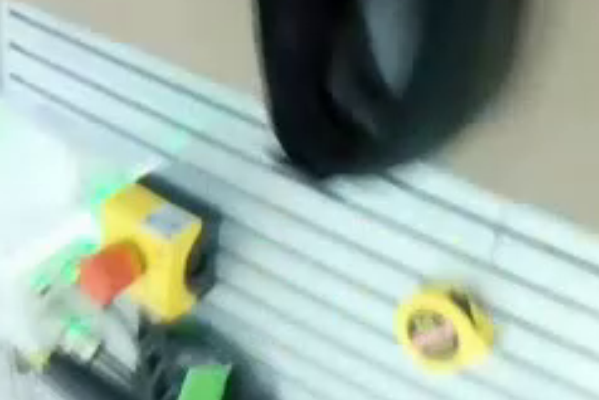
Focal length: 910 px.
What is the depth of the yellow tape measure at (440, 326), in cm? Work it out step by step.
Actual size ≈ 5.8 cm
Edge pixels: (412, 298), (476, 362)
Size in pixels = √((476 − 412)² + (362 − 298)²) = 91 px
Depth = focal length × actual size ÷ size in pixels = 910 × 5.8 ÷ 91 = 58.0 cm
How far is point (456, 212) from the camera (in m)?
0.564
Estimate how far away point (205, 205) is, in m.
0.682
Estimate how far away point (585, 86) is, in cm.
33.9
